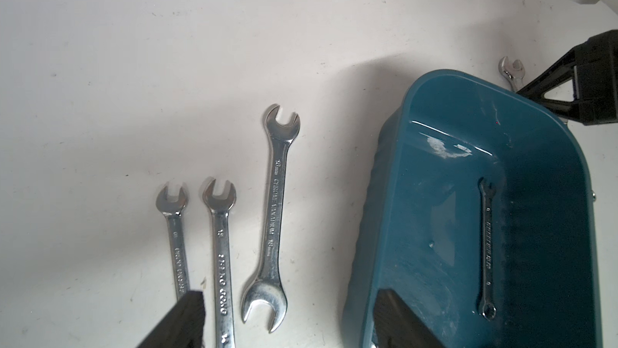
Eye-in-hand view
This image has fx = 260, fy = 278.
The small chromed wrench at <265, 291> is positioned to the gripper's left.
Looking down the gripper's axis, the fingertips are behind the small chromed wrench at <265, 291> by 7.4 centimetres.
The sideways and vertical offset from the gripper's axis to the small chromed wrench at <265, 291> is 2.1 centimetres to the left and 9.5 centimetres down.
